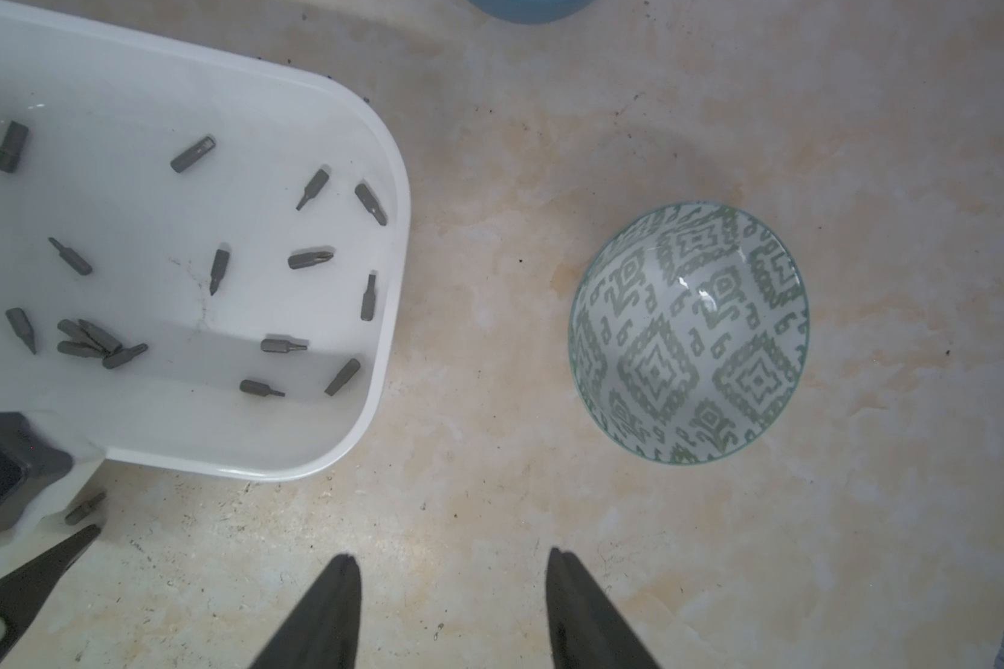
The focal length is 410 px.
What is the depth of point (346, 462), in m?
0.25
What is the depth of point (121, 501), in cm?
24.4
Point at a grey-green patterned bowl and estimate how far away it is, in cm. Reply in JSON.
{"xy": [690, 304], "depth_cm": 23.9}
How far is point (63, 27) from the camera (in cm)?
16.0
